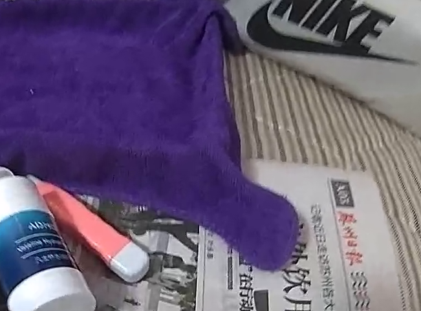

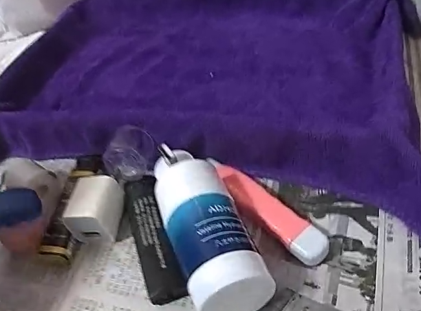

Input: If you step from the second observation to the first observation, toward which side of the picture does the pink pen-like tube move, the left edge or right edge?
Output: left edge
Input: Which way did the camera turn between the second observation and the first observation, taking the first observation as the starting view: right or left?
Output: left
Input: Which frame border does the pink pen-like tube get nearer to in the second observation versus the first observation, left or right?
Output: right
